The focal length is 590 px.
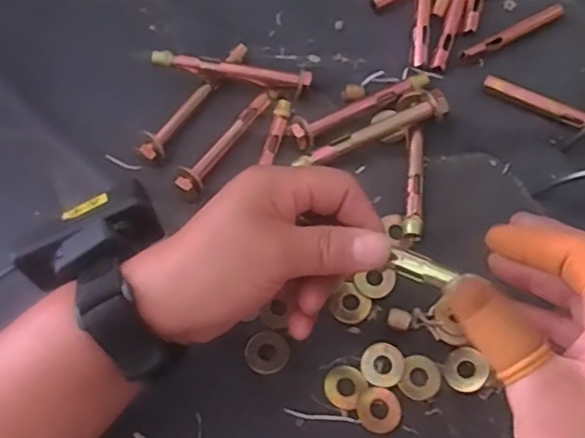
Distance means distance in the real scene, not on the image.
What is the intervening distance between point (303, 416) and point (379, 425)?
41mm

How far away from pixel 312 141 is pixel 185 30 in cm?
13.6

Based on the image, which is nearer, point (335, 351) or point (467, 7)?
point (335, 351)

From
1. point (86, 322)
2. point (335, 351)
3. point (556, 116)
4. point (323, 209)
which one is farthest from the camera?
point (556, 116)

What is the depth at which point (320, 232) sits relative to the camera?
0.906 ft

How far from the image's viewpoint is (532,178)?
39.0 centimetres

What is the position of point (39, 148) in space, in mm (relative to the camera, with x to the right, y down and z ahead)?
(-170, -47, 394)

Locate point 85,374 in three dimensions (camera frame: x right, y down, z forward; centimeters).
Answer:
(-9.0, 6.8, 25.7)

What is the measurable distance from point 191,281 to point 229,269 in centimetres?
1.7

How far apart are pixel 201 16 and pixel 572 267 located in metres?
0.315

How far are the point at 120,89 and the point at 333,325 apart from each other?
0.717 feet

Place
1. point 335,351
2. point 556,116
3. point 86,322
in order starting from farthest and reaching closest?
point 556,116 → point 335,351 → point 86,322

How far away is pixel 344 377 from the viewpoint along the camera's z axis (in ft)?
1.094

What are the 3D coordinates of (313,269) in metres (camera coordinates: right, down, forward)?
(0.009, 0.024, 0.277)

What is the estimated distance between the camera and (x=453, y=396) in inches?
13.12

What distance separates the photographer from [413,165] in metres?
0.379

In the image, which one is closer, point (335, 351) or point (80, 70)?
point (335, 351)

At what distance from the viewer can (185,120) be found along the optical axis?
404 millimetres

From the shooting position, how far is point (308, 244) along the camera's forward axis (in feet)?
0.890

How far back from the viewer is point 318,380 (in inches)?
13.07

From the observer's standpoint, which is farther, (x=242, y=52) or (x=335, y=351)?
(x=242, y=52)

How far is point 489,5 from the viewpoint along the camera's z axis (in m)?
0.444
